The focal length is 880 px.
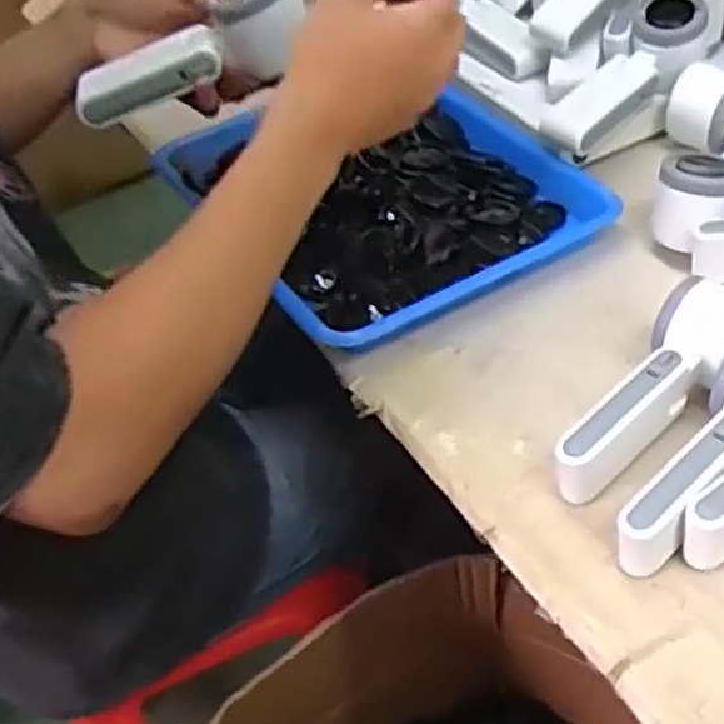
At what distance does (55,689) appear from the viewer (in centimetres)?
68.8

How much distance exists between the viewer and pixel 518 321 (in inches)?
24.23

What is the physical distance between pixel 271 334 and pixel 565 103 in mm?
319

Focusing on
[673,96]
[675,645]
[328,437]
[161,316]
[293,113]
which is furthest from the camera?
[328,437]

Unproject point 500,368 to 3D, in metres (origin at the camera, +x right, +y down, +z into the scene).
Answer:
(0.092, 0.005, 0.580)

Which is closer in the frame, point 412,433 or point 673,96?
point 412,433

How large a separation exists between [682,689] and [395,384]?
10.94 inches

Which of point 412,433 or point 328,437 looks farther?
point 328,437

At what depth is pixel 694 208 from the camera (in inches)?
23.96

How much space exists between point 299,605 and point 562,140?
0.501m

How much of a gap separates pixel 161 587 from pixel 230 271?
279mm

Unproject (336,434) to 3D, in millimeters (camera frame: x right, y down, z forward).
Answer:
(-22, 72, 862)

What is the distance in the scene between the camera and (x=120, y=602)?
65.0cm

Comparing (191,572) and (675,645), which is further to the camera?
(191,572)

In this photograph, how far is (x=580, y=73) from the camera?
76.5cm

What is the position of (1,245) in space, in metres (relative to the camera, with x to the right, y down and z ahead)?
(-0.261, -0.078, 0.743)

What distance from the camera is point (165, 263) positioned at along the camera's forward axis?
464mm

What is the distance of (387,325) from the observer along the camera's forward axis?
606 mm

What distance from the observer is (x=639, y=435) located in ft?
1.602

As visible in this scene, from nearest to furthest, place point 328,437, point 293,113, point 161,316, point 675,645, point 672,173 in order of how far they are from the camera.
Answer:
point 675,645 → point 161,316 → point 293,113 → point 672,173 → point 328,437

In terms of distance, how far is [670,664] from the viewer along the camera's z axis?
0.395 meters

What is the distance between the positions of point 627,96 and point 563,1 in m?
0.114

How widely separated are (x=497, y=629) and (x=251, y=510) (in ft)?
1.146
